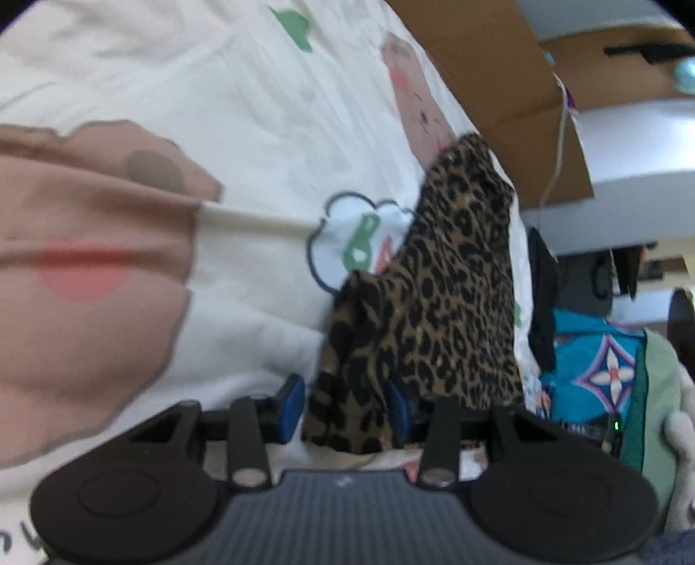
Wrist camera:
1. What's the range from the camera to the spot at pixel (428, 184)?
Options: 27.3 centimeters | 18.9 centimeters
27.3 centimeters
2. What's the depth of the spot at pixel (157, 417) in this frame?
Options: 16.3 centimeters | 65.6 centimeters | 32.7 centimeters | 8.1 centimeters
8.1 centimeters
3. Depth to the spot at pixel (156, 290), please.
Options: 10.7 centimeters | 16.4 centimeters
10.7 centimeters
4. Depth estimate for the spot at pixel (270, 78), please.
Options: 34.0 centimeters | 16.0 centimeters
16.0 centimeters
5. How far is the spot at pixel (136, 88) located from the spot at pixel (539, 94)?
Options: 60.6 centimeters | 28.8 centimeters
60.6 centimeters
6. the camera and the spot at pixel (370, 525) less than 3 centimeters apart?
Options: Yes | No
No
